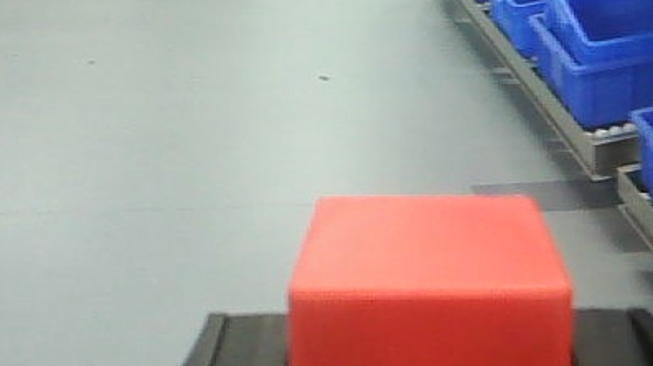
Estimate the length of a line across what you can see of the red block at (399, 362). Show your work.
Real size ≈ 3.3 cm
Edges: (291, 362), (569, 362)
Size in the image = 569 − 291 = 278 px
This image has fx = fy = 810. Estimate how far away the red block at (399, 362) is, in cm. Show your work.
Depth = focal length × real size ÷ size in the image = 810 × 3.3 ÷ 278 = 9.6 cm
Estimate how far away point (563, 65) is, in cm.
188.0
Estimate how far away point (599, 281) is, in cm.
172.1
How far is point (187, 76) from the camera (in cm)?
252.4
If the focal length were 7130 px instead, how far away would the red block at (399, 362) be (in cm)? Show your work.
Depth = focal length × real size ÷ size in the image = 7130 × 3.3 ÷ 278 = 84.6 cm
